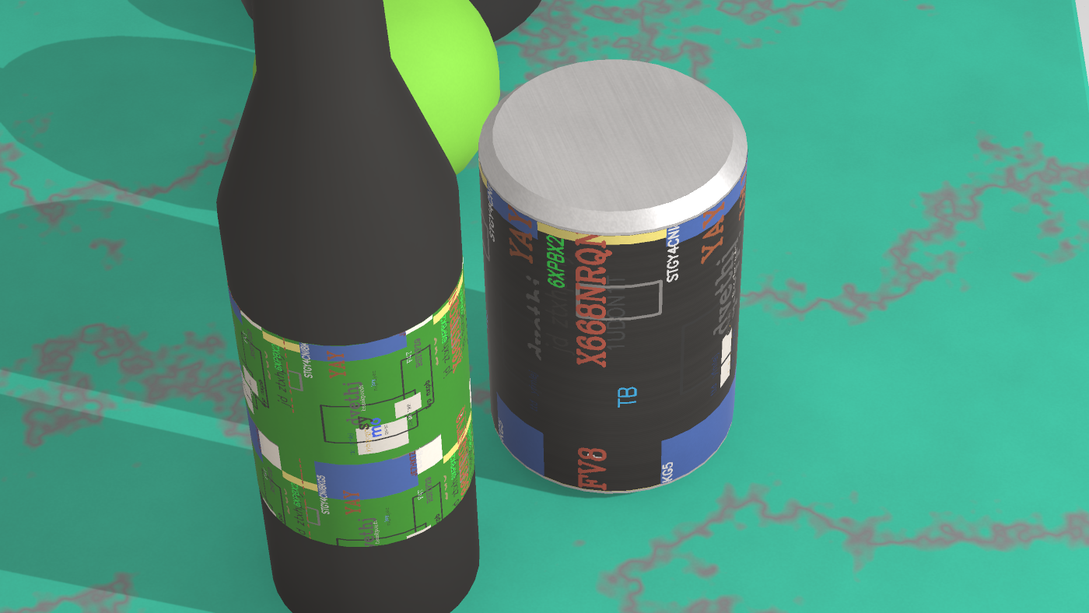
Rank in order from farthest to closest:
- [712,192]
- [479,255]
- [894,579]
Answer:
[479,255], [894,579], [712,192]

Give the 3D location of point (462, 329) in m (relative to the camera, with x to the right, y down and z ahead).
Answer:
(-0.021, 0.006, 0.598)

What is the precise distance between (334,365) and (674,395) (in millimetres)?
123

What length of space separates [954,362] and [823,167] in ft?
0.330

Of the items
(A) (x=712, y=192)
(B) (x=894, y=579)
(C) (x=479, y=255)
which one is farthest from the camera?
(C) (x=479, y=255)

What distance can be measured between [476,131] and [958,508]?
0.200 metres

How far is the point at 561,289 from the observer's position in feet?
2.063

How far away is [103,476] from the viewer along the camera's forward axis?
0.695 meters

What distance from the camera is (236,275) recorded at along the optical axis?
57.0 cm

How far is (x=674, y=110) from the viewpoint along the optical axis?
642 mm

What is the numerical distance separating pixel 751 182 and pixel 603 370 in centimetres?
16.4

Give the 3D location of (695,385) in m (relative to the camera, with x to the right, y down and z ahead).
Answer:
(0.043, 0.023, 0.661)

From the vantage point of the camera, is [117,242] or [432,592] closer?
[432,592]

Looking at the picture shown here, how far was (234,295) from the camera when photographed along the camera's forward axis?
0.580m

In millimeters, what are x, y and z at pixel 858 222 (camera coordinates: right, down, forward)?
(104, -28, 772)

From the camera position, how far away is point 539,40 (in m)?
0.849

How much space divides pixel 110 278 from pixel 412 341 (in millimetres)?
214

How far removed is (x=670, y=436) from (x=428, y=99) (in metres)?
0.143

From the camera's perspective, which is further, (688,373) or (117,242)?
(117,242)

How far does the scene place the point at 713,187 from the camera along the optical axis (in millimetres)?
620

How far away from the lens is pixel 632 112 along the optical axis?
641mm

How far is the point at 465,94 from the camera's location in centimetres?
74.5
